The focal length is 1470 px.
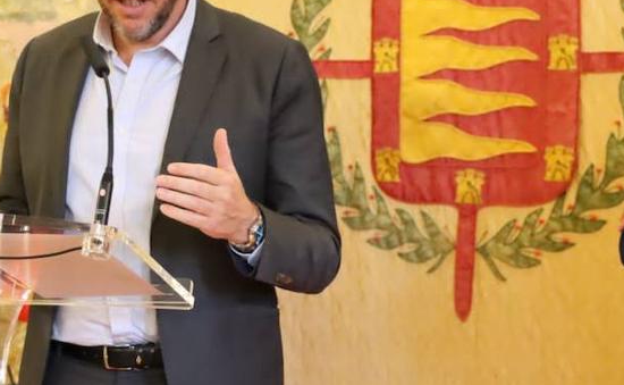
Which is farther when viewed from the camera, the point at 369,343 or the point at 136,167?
the point at 369,343

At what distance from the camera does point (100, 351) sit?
2.37 meters

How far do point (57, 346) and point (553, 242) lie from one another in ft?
5.41

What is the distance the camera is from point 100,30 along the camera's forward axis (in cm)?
252

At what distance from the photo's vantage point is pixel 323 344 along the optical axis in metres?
3.82

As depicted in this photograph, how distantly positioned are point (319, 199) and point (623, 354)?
4.83ft

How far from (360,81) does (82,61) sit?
1406 mm

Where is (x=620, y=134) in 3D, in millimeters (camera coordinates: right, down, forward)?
(759, -142, 3680)

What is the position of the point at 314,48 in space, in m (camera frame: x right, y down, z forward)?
(0.01, -0.37, 3.84)

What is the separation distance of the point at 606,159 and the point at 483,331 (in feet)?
1.72

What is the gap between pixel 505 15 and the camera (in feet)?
12.2

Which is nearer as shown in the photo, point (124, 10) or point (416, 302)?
point (124, 10)

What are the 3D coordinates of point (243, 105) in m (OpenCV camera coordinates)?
(-0.11, -0.15, 2.45)

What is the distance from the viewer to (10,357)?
3923 mm

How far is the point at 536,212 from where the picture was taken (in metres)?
3.71

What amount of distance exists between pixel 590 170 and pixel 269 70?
4.68ft

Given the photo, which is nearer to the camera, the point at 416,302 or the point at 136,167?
the point at 136,167

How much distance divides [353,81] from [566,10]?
560 millimetres

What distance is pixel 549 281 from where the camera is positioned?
12.1ft

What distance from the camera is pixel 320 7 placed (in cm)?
383

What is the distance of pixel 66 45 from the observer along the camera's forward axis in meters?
2.56
